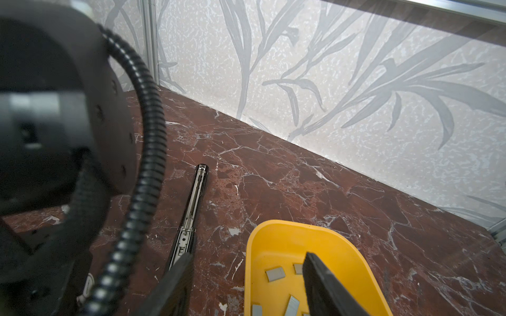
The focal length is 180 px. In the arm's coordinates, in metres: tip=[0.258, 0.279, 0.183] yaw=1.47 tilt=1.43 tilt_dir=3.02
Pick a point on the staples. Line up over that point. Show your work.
Staples: pixel (275, 273)
Spot straight below the gripper: below the image
Offset right in the image: about 0.073 m
Offset up in the image: about 0.075 m
Image right, in the arm's axes = (cos(yaw), sin(yaw)) = (cos(1.47), sin(1.47)) = (0.101, 0.995)
Image up, in the arm's axes = (-sin(yaw), cos(yaw)) = (-0.995, 0.101)
Move = offset right * image right + offset up * image up = 0.073 * (0.101, 0.995) + 0.075 * (-0.995, 0.101) = (-0.067, 0.080) m
New position = tip + move = (0.258, 0.279) + (-0.067, 0.080) = (0.191, 0.359) m
Length of the move = sqrt((-0.067)^2 + 0.080^2) = 0.104 m
Lined up already (within 0.02 m)? 0.104 >= 0.02, so no
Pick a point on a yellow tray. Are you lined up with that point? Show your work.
Yellow tray: pixel (273, 232)
Spot straight below the gripper: below the image
Offset right in the image: about 0.064 m
Offset up in the image: about 0.108 m
Image right, in the arm's axes = (cos(yaw), sin(yaw)) = (cos(1.47), sin(1.47)) = (0.101, 0.995)
Image up, in the arm's axes = (-sin(yaw), cos(yaw)) = (-0.995, 0.101)
Move = offset right * image right + offset up * image up = 0.064 * (0.101, 0.995) + 0.108 * (-0.995, 0.101) = (-0.101, 0.075) m
New position = tip + move = (0.258, 0.279) + (-0.101, 0.075) = (0.157, 0.354) m
Length of the move = sqrt((-0.101)^2 + 0.075^2) = 0.126 m
Lined up (within 0.02 m)? 0.126 >= 0.02, so no
